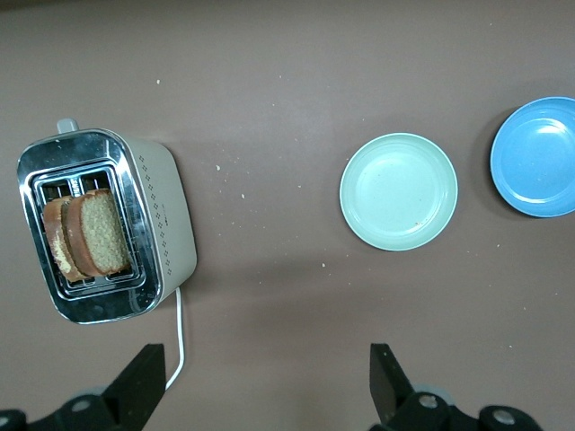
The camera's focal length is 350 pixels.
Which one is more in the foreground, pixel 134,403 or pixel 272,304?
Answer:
pixel 134,403
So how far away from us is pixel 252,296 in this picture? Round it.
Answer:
64 centimeters
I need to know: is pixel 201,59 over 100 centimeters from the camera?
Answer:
no
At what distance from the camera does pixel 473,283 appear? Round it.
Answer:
63 centimeters
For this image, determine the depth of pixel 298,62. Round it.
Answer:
59 centimeters
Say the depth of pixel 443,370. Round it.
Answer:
65 centimeters
